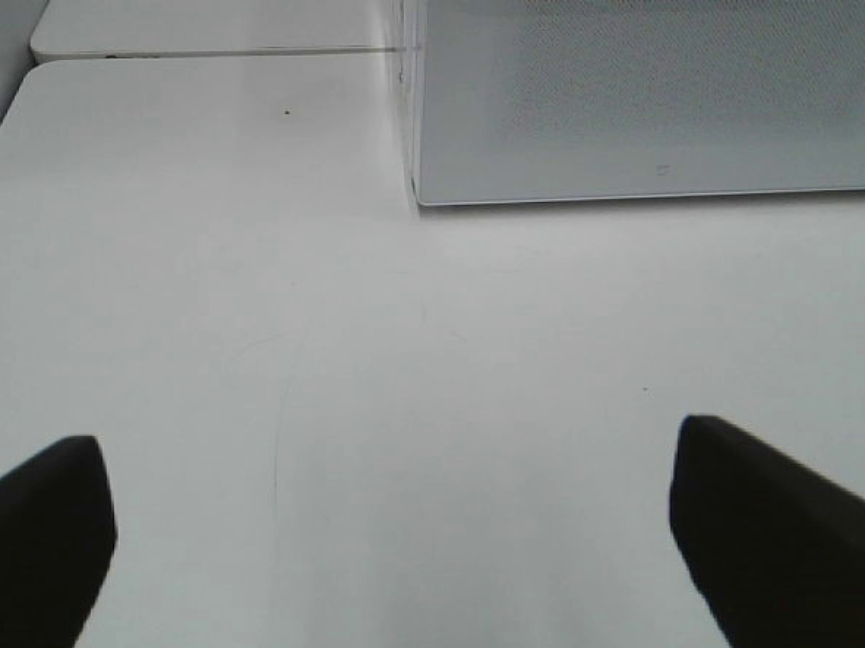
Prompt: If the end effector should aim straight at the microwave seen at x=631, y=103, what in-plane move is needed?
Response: Slide 158 millimetres right and 37 millimetres up.

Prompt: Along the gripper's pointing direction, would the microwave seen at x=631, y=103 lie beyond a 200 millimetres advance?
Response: Yes.

